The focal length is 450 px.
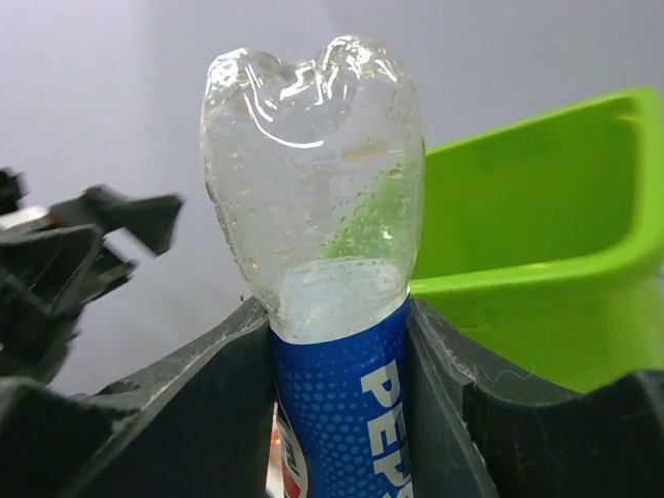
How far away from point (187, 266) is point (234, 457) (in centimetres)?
80.8

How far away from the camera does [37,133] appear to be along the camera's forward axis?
0.780 m

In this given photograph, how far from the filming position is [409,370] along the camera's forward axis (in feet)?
0.392

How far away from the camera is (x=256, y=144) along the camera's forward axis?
0.096 metres

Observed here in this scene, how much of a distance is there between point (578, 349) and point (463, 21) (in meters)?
0.558

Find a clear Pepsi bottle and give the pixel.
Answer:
[321,218]

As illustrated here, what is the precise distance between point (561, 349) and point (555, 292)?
6.5 centimetres

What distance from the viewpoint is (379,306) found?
105 mm

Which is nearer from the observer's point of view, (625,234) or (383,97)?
(383,97)

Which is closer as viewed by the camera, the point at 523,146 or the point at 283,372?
the point at 283,372

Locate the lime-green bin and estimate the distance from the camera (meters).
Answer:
(547, 208), 0.525 meters

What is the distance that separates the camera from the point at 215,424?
7.4 centimetres

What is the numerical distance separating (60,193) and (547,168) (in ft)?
2.562

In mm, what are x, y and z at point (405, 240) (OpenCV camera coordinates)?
(18, -2, 109)

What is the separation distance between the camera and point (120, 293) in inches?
31.69

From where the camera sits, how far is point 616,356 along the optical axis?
0.293m

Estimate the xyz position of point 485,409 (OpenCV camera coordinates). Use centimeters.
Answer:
(2.1, 2.2, 6.0)

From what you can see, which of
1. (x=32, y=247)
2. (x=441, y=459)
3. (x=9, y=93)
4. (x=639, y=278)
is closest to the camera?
(x=441, y=459)

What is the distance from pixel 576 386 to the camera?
1.052 feet
